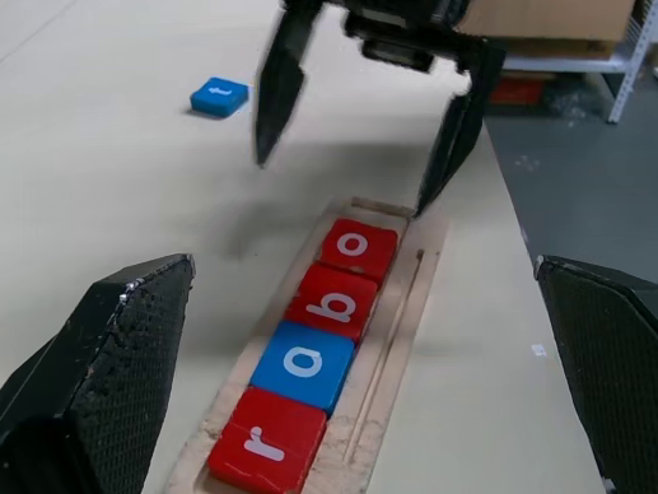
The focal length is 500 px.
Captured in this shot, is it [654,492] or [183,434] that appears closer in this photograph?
[654,492]

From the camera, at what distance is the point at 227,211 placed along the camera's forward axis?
264mm

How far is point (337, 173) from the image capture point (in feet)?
0.950

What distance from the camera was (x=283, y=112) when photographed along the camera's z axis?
232 millimetres

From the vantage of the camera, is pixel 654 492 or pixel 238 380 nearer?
pixel 654 492

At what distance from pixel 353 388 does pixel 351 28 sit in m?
0.154

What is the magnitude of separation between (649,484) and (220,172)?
0.256 metres

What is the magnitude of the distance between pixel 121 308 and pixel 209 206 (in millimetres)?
202

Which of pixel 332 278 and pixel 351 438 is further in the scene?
pixel 332 278

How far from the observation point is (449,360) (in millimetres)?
200

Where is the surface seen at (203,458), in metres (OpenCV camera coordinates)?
(-0.042, 0.071, 0.167)

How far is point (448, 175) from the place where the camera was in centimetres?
20.5

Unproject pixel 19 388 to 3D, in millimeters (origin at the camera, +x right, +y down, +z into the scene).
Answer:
(-38, 17, 60)

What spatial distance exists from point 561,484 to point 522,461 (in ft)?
0.044

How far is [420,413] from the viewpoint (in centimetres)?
18.4

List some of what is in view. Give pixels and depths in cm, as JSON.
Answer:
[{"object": "wooden tray", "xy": [391, 349], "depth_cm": 20.0}]

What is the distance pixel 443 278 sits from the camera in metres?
0.234

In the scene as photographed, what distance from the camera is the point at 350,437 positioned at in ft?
0.565
